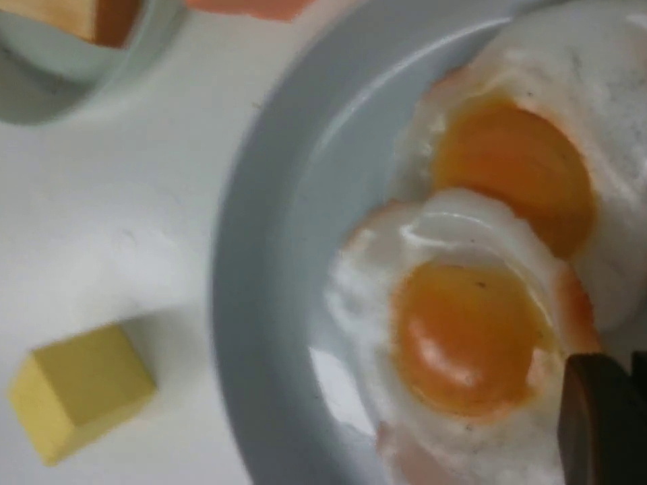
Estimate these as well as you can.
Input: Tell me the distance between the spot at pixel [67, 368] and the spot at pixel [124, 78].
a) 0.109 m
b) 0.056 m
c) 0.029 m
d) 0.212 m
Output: a
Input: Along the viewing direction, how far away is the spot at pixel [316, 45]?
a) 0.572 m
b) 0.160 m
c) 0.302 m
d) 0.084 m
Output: b
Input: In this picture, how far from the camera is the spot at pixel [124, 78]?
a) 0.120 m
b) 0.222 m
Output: b
